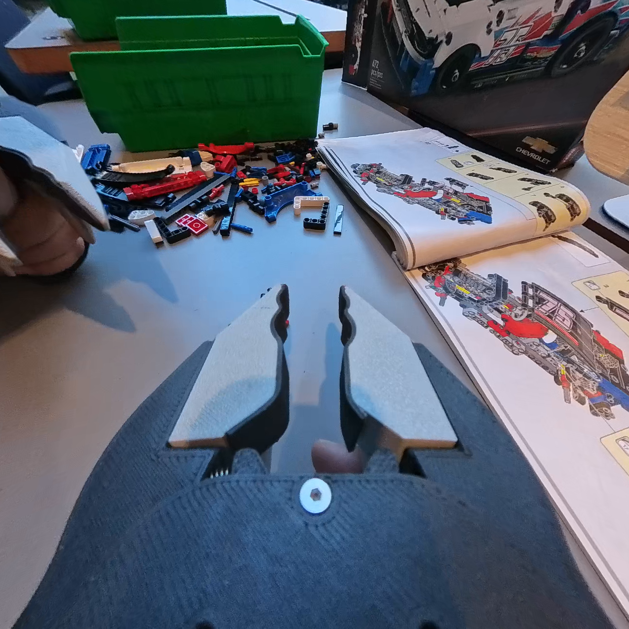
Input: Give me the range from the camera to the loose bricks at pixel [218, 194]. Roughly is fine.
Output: 31 cm
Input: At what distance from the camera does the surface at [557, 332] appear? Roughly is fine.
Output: 20 cm
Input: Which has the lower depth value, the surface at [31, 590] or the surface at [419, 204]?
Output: The surface at [31, 590]
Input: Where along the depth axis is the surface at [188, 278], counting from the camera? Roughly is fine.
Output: 23 cm
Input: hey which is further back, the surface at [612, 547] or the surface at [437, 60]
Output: The surface at [437, 60]
